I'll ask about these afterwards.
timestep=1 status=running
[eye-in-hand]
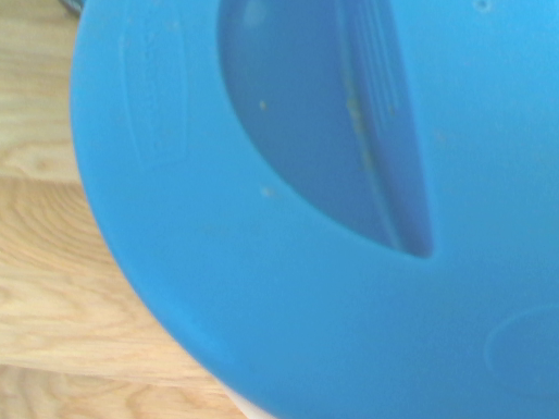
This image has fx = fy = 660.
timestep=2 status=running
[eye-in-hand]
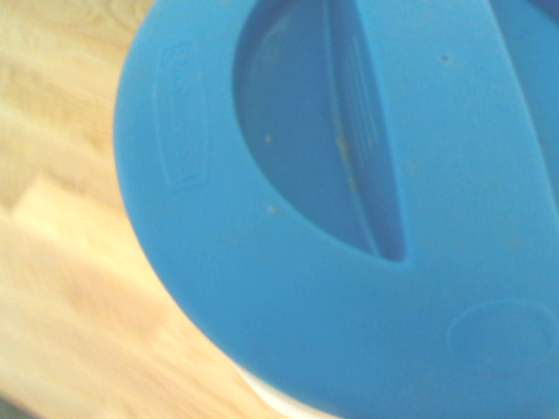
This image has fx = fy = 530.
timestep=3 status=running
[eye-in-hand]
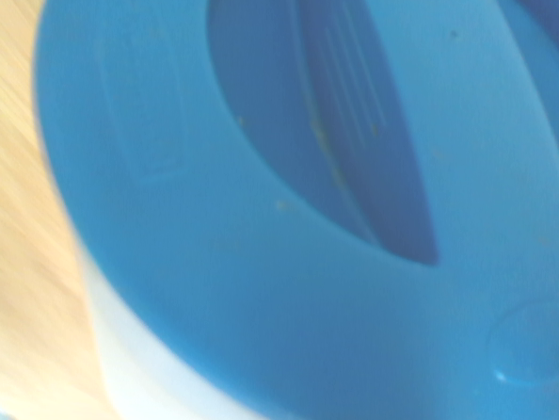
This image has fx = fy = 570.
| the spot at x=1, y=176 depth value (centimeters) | 39.7 |
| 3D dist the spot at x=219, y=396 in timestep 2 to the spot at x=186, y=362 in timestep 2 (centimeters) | 4.2 |
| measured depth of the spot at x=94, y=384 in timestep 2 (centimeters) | 48.4 |
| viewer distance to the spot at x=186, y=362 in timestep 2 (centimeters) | 48.7 |
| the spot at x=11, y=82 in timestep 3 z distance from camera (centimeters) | 37.1 |
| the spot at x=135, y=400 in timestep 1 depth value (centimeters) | 34.6 |
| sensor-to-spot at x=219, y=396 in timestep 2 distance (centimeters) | 47.9 |
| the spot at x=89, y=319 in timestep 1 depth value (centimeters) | 36.1 |
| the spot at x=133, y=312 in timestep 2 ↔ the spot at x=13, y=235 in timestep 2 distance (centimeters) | 14.2 |
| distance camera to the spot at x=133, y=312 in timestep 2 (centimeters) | 49.8 |
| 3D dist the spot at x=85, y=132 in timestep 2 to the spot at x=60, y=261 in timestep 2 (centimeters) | 13.4 |
